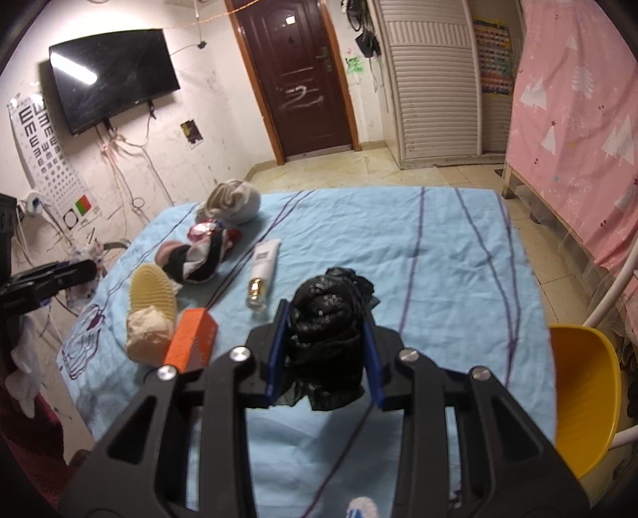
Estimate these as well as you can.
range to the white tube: 225 mm
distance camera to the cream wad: 147 mm
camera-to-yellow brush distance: 194 mm
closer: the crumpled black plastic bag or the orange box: the crumpled black plastic bag
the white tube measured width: 23 mm
